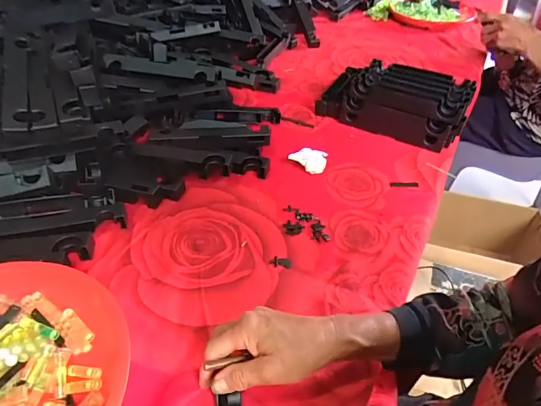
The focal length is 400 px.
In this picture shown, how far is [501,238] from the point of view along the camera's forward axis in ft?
3.784

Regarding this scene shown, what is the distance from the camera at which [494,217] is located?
1117 mm

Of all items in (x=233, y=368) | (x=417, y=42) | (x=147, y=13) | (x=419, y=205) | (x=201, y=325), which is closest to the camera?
(x=233, y=368)

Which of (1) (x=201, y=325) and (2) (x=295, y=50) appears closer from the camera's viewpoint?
(1) (x=201, y=325)

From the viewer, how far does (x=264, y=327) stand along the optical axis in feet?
1.123

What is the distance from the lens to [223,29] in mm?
975

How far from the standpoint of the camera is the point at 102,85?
0.664 m

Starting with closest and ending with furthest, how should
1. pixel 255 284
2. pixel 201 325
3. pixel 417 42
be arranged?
pixel 201 325 < pixel 255 284 < pixel 417 42

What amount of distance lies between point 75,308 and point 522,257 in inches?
46.76

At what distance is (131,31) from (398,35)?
0.700 metres

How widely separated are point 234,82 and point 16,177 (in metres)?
0.412

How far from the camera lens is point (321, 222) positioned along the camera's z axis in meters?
0.575

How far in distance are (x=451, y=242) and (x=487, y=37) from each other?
0.560 meters

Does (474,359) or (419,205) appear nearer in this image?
(474,359)

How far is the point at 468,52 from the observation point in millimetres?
1057

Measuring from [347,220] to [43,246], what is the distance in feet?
1.318

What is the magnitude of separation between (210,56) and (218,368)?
74.8 cm

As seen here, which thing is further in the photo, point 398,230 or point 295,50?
point 295,50

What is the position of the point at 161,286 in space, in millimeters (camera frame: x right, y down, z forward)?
(-128, 98, 468)

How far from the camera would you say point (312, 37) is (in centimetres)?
110.9

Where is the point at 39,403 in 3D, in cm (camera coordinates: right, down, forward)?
(-20.9, 18.2, 36.1)

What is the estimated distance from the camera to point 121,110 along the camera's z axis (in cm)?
69.2

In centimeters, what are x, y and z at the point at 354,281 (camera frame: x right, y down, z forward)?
(10.5, 9.8, 49.8)
